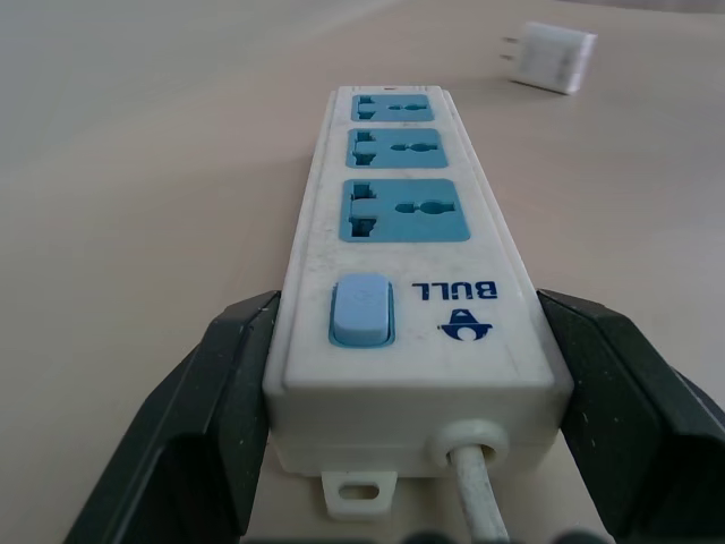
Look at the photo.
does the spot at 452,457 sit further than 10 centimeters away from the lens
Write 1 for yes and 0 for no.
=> 0
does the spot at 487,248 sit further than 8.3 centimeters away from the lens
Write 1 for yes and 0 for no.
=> 1
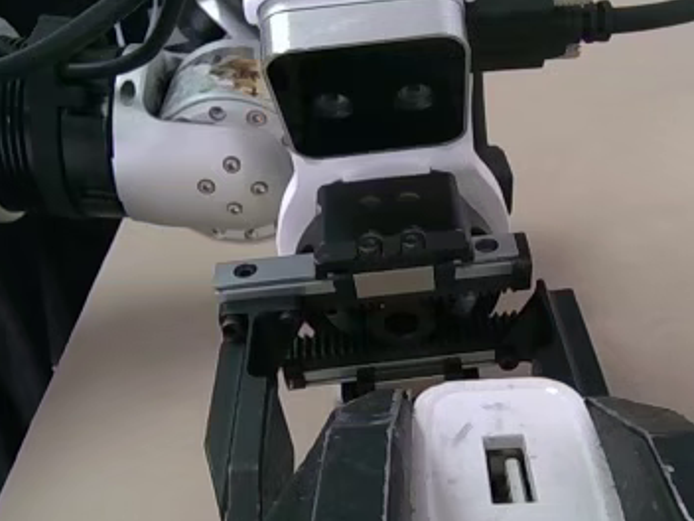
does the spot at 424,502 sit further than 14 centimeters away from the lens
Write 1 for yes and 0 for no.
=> 0
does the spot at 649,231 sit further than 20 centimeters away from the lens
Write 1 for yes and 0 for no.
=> 1
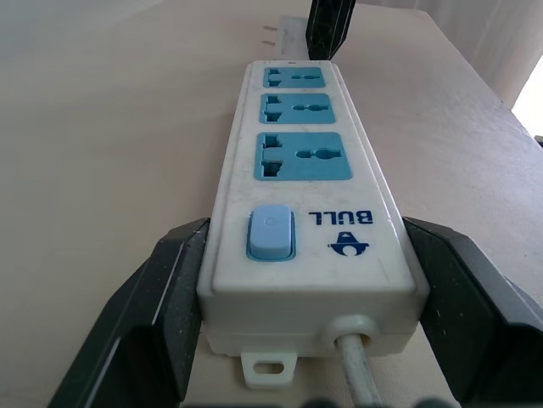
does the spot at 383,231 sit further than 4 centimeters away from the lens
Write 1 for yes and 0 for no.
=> 1
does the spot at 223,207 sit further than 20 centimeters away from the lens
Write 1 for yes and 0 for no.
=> 0
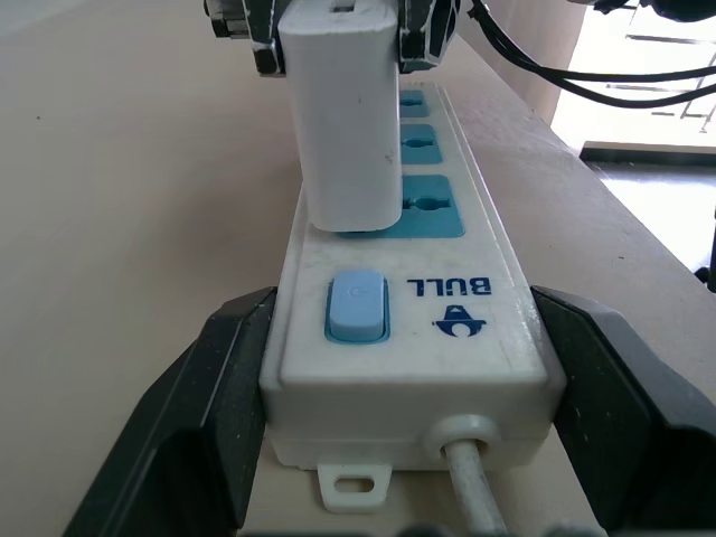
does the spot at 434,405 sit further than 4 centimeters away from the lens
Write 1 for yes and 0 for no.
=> 1
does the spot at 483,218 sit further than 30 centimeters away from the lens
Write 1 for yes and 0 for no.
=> 0
